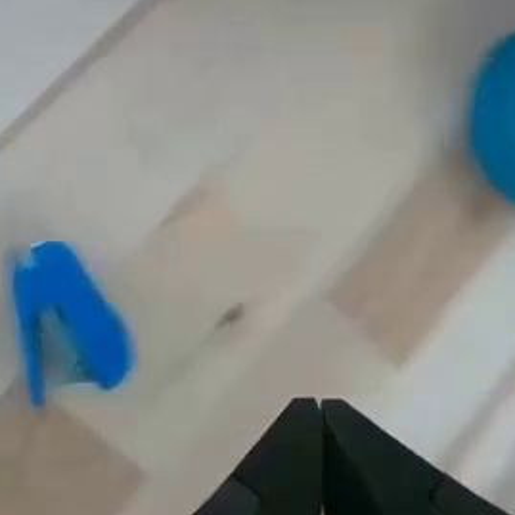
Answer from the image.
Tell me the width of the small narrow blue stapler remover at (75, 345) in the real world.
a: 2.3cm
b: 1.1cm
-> a
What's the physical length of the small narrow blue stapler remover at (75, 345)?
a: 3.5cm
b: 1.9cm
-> a
